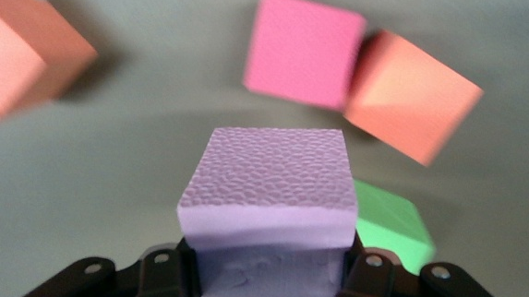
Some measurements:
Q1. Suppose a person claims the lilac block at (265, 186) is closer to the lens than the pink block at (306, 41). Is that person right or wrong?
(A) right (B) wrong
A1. (A)

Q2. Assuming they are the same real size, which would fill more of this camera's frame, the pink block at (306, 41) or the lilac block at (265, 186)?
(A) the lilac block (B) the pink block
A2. (A)

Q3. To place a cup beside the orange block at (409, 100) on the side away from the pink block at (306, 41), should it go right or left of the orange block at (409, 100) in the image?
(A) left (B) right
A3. (B)

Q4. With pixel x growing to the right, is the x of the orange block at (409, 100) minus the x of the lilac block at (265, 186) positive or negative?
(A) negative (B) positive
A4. (B)

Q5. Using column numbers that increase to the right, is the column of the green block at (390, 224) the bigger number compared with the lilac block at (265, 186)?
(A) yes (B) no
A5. (A)

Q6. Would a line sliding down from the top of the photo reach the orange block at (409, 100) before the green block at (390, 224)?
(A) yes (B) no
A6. (A)

